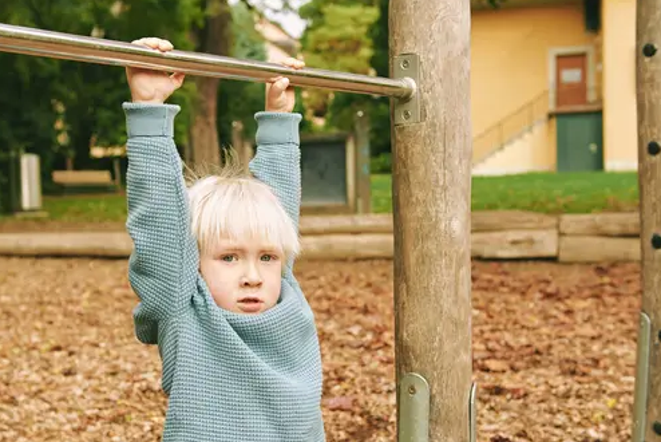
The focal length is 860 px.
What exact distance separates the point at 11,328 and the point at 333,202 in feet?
14.5

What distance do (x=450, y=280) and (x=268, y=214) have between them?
455 millimetres

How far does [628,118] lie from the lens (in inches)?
725

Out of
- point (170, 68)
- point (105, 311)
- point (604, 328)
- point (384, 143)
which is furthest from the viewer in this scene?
point (384, 143)

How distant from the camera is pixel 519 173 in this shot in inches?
758

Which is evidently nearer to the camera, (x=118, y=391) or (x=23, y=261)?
(x=118, y=391)

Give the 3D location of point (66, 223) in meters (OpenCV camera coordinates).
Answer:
(-3.53, 0.03, 11.46)

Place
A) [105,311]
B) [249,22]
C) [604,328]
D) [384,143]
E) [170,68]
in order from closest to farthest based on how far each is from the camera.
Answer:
[170,68], [604,328], [105,311], [249,22], [384,143]

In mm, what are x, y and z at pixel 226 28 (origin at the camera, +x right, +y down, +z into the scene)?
(-1713, -3171, 14221)

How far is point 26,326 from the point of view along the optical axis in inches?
217

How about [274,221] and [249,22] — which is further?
[249,22]

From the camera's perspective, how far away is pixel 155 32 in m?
11.9

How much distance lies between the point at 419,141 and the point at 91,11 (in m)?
10.3

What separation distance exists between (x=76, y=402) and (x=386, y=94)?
266 cm

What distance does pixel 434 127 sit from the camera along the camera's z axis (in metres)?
1.92

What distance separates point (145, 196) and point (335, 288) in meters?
4.61

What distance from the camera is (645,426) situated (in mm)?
2961

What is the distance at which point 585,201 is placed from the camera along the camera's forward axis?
1007cm

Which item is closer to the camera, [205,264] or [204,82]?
[205,264]

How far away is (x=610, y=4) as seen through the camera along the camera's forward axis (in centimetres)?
1847

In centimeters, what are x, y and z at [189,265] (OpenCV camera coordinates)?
(-28, 9, 169)

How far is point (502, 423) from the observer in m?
3.45

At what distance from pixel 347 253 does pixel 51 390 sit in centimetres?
330
